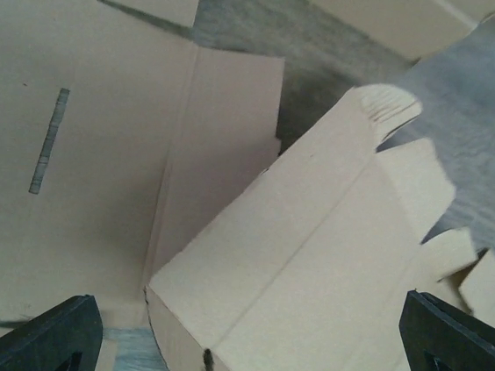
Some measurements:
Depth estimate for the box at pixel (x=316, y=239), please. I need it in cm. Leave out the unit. 20.6
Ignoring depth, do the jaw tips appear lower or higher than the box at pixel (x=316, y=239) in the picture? lower
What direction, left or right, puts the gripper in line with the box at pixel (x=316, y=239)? right
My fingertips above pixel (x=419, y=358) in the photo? yes
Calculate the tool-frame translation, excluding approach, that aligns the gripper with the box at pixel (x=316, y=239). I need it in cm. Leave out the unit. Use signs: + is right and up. 4.0, -4.3
